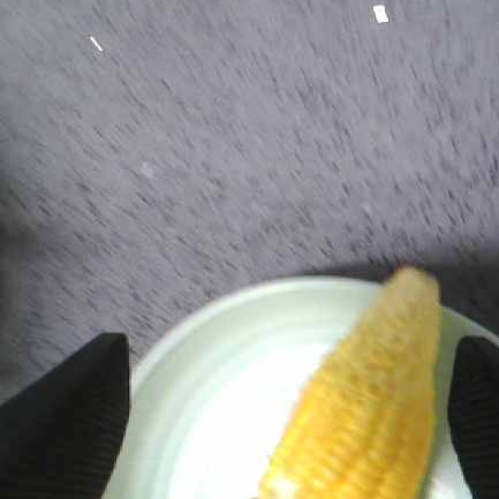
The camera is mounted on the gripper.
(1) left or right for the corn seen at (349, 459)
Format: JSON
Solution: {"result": "right"}
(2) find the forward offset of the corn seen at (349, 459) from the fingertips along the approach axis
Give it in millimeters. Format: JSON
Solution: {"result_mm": 18}
